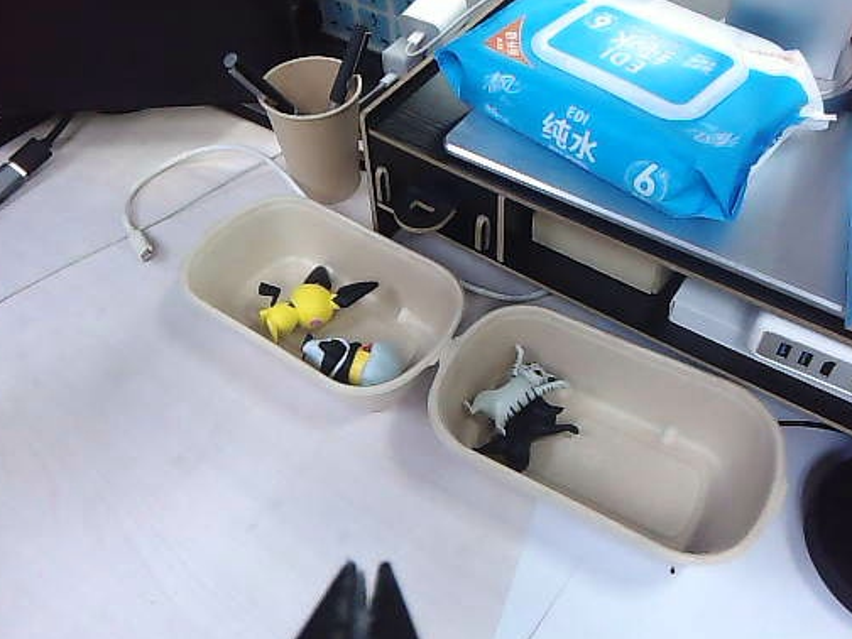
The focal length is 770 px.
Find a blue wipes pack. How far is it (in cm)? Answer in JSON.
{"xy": [636, 87], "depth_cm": 43.0}
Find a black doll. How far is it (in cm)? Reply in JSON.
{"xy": [526, 443], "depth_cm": 45.3}
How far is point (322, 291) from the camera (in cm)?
51.6
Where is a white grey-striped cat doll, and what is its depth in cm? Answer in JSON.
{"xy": [509, 396], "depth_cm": 46.2}
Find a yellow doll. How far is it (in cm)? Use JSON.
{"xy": [300, 313], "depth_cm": 50.8}
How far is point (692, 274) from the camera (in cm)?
41.1
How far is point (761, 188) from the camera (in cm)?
43.9
